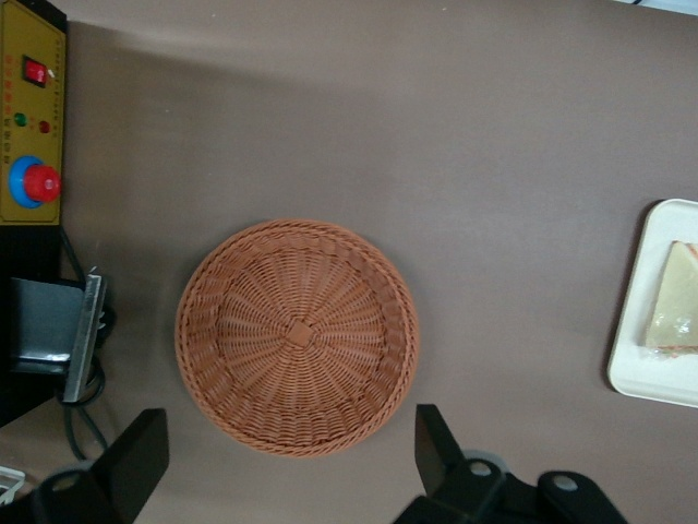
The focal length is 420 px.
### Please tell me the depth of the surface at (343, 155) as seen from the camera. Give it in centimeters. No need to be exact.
54cm.

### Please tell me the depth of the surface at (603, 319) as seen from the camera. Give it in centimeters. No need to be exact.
56cm.

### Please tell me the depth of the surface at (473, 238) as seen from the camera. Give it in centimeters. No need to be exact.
55cm.

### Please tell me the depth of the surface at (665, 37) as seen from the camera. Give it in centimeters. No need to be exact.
53cm.

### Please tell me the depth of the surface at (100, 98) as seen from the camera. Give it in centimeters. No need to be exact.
53cm.

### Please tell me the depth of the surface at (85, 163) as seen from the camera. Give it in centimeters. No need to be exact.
54cm.

